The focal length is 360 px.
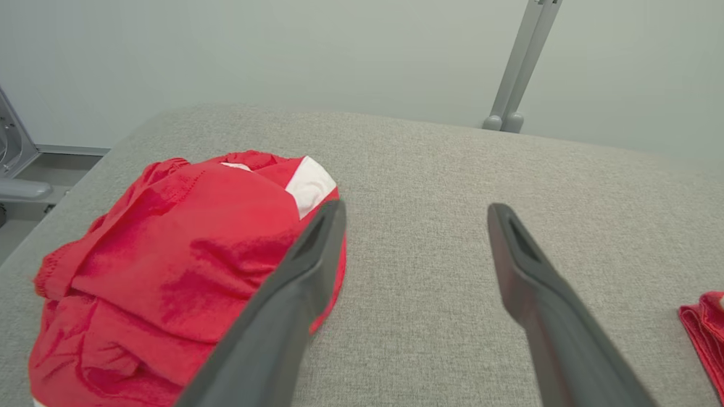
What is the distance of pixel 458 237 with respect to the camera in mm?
284

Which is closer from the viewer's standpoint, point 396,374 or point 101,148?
point 396,374

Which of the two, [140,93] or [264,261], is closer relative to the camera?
[264,261]

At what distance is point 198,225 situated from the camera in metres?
0.197

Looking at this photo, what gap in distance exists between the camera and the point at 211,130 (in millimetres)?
387

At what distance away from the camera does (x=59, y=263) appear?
0.640 ft

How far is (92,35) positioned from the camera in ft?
2.051

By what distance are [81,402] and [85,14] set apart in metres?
0.684

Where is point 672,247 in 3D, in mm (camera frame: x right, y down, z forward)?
(282, 41, 290)

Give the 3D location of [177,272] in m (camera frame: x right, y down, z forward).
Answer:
(-0.089, 0.033, 0.180)

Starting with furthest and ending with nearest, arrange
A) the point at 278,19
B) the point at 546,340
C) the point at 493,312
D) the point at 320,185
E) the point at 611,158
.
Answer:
the point at 278,19 → the point at 611,158 → the point at 320,185 → the point at 493,312 → the point at 546,340

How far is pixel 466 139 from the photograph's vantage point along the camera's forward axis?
0.412 metres

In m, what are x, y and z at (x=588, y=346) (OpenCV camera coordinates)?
(0.040, 0.025, 0.058)

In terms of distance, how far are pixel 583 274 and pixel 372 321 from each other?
6.79 inches

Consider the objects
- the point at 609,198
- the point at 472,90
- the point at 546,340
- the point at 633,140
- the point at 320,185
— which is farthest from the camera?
the point at 633,140

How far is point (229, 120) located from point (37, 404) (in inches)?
11.57

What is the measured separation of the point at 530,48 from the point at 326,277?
0.710 m

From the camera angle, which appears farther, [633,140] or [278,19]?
[633,140]

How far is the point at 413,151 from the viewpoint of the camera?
37.4 cm

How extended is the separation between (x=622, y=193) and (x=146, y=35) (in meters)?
0.758

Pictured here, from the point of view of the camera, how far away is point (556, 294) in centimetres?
6.8

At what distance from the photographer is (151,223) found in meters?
0.221
